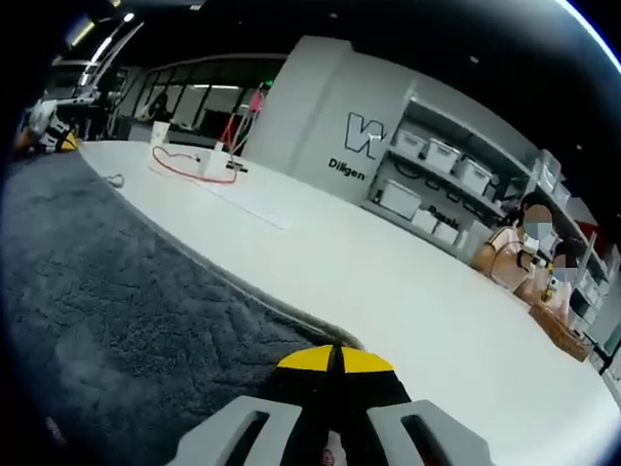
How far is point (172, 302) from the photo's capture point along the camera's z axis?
10.1 centimetres

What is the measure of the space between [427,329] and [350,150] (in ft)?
8.15

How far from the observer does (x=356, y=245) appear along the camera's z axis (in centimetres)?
35.3

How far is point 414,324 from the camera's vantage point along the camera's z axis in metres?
0.18

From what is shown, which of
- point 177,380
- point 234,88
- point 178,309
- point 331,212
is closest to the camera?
point 177,380

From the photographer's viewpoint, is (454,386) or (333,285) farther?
(333,285)

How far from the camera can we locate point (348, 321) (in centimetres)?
15.2

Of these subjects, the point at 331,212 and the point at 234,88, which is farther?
the point at 234,88

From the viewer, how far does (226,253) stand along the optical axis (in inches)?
7.03

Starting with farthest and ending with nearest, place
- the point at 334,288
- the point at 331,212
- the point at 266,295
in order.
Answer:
the point at 331,212, the point at 334,288, the point at 266,295

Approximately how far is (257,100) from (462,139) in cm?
239.9

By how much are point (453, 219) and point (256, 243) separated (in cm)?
256.5

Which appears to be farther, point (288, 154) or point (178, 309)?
point (288, 154)

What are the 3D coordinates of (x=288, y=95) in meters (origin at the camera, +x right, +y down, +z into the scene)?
(-0.301, -1.704, 2.304)

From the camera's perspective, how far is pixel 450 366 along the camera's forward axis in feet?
0.42

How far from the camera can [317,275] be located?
205mm

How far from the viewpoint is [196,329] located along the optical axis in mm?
93

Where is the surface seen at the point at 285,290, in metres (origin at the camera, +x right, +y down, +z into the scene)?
(-0.019, 0.044, 0.162)

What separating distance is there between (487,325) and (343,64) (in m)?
3.01

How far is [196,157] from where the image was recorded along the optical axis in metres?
0.57

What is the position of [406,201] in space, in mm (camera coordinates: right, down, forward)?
(930, -316, 1953)

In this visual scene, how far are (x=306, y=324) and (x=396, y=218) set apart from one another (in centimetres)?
196.8

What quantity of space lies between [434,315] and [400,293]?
0.05 m
